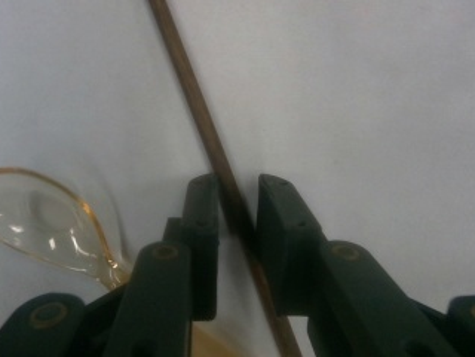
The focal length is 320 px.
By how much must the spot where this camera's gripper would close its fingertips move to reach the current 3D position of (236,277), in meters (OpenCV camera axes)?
(0.001, 0.028, 0.002)

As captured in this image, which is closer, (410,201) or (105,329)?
(105,329)

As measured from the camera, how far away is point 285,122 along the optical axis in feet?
0.368

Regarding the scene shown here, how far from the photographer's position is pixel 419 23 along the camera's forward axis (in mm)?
116

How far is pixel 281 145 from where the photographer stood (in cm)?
11.3

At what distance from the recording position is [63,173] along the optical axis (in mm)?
102

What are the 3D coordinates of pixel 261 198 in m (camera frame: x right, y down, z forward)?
(0.007, 0.006, 0.090)

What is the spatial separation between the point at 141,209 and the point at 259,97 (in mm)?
55

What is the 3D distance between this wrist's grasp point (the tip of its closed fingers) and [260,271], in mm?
28

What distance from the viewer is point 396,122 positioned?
0.118 metres

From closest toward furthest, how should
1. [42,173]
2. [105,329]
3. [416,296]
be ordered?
[105,329] < [42,173] < [416,296]

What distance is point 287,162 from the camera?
0.114 metres

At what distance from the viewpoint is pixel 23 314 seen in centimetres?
5.1

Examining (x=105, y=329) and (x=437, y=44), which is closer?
(x=105, y=329)

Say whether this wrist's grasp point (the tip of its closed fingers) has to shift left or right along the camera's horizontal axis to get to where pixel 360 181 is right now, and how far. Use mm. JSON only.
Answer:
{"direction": "right", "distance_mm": 44}

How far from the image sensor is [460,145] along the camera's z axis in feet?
0.401

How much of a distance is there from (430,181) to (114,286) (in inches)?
4.63

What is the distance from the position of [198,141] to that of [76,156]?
41mm

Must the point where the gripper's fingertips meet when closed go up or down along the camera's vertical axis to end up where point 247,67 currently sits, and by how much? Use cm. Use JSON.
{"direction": "up", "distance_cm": 4.4}

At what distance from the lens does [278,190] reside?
86 millimetres

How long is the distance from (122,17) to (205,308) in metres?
0.091

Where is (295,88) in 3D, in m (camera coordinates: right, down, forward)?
(0.020, -0.030, 0.112)

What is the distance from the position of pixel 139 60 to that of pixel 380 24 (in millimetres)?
82

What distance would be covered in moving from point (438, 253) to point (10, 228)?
5.99 inches

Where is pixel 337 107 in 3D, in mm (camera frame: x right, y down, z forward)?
(34, -24, 114)

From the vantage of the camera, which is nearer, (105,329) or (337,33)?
(105,329)

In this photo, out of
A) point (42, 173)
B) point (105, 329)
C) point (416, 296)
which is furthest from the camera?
point (416, 296)
